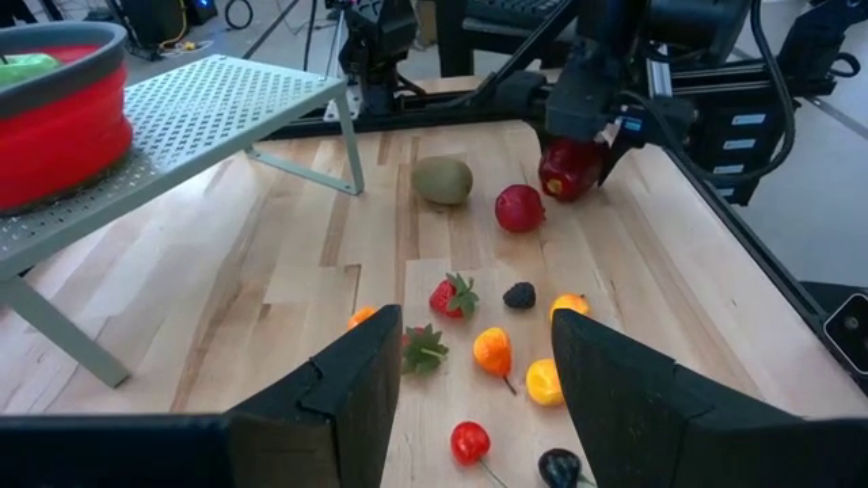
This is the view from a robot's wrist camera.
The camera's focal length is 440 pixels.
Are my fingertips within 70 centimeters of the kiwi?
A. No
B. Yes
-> B. Yes
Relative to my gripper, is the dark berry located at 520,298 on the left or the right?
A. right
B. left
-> A. right
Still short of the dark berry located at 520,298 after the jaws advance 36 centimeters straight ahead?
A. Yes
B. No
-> B. No
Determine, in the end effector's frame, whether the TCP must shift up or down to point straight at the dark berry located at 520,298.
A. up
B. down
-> B. down
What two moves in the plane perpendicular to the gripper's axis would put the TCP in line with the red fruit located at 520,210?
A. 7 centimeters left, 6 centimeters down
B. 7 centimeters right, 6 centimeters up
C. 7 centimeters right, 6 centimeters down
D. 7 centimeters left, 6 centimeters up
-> C. 7 centimeters right, 6 centimeters down
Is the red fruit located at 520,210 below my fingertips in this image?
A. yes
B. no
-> B. no
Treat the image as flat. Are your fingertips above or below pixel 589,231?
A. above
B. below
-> B. below
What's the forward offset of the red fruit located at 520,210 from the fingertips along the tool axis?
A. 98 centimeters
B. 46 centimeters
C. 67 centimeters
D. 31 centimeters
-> D. 31 centimeters
